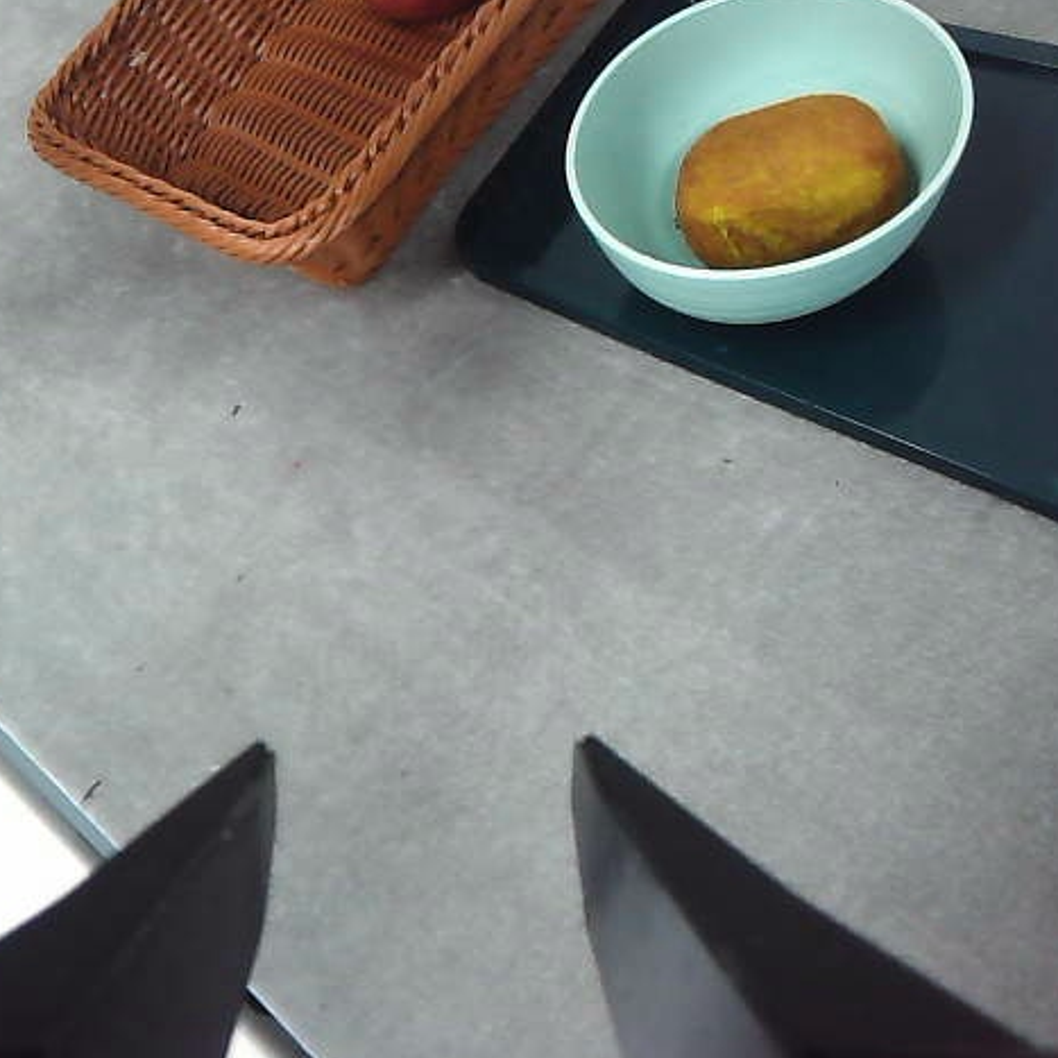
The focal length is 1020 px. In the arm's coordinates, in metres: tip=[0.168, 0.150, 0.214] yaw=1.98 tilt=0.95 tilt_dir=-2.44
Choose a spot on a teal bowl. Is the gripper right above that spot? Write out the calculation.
Teal bowl: pixel (628, 125)
Where the gripper would land: (679, 972)
Error right in the picture ≈ 0.022 m (measured parallel to the ground, though from here the point appears left of the landing spot)
Error up in the picture ≈ 0.266 m
Picture right, in the arm's axes = (cos(yaw), sin(yaw)) = (cos(1.98), sin(1.98)) = (-0.398, 0.917)
Picture up, in the arm's axes = (-sin(yaw), cos(yaw)) = (-0.917, -0.398)
Move = error right * picture right + error up * picture up = 0.022 * (-0.398, 0.917) + 0.266 * (-0.917, -0.398) = (-0.253, -0.086) m
New position = tip + move = (0.168, 0.150) + (-0.253, -0.086) = (-0.085, 0.064) m
Length of the move = sqrt((-0.253)^2 + (-0.086)^2) = 0.267 m
Lined up (within 0.02 m)? 0.267 >= 0.02, so no
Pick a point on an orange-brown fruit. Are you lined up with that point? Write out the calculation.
Orange-brown fruit: pixel (791, 180)
Where the gripper would land: (679, 972)
Error right in the picture ≈ 0.068 m
Error up in the picture ≈ 0.219 m
Picture right, in the arm's axes = (cos(yaw), sin(yaw)) = (cos(1.98), sin(1.98)) = (-0.398, 0.917)
Picture up, in the arm's axes = (-sin(yaw), cos(yaw)) = (-0.917, -0.398)
Move = error right * picture right + error up * picture up = 0.068 * (-0.398, 0.917) + 0.219 * (-0.917, -0.398) = (-0.228, -0.025) m
New position = tip + move = (0.168, 0.150) + (-0.228, -0.025) = (-0.060, 0.125) m
Length of the move = sqrt((-0.228)^2 + (-0.025)^2) = 0.229 m
Lined up (within 0.02 m)? 0.229 >= 0.02, so no
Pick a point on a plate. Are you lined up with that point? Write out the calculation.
Plate: pixel (1013, 329)
Where the gripper would land: (679, 972)
Error right in the picture ≈ 0.125 m
Error up in the picture ≈ 0.181 m
Picture right, in the arm's axes = (cos(yaw), sin(yaw)) = (cos(1.98), sin(1.98)) = (-0.398, 0.917)
Picture up, in the arm's axes = (-sin(yaw), cos(yaw)) = (-0.917, -0.398)
Move = error right * picture right + error up * picture up = 0.125 * (-0.398, 0.917) + 0.181 * (-0.917, -0.398) = (-0.216, 0.043) m
New position = tip + move = (0.168, 0.150) + (-0.216, 0.043) = (-0.048, 0.193) m
Length of the move = sqrt((-0.216)^2 + 0.043^2) = 0.220 m
Lined up (within 0.02 m)? 0.220 >= 0.02, so no
